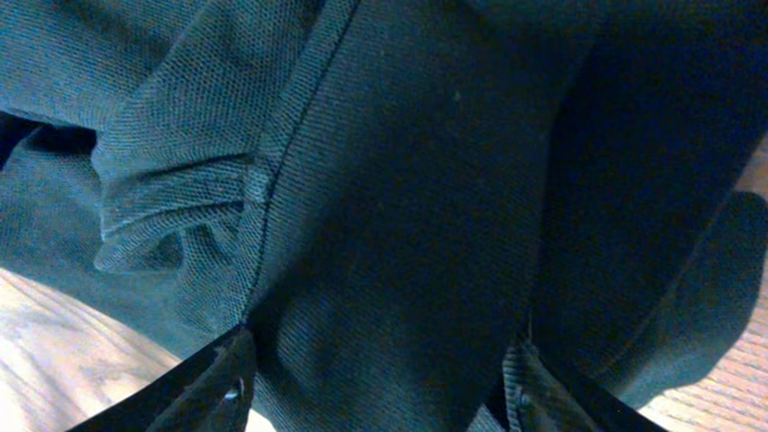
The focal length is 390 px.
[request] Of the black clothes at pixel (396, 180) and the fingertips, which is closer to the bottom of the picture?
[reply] the fingertips
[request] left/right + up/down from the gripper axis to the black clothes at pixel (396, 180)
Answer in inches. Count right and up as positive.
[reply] 0.1, 1.6
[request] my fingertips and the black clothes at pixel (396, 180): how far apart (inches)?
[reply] 1.7
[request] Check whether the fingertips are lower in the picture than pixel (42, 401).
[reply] no
